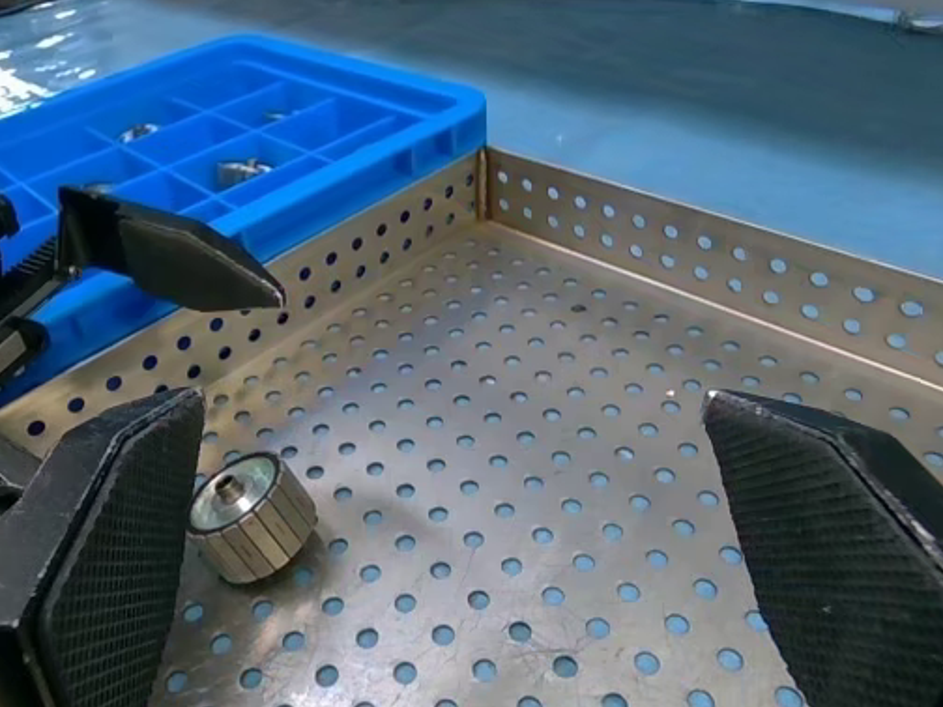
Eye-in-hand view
Query: Which side should I shove the metal roller @ [255, 517] from, right or left, so it slides out of the frame across the more distant side edge? Answer in JSON.
Result: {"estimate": "left"}
Query: Suppose the arm on whichever side of the frame is closer handles the blue tray @ [275, 118]. Is that the left-side arm? Answer in JSON.
Result: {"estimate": "yes"}
Query: On which side should I place a label so it stays clear of the blue tray @ [275, 118], left or right? Answer in JSON.
Result: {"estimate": "right"}
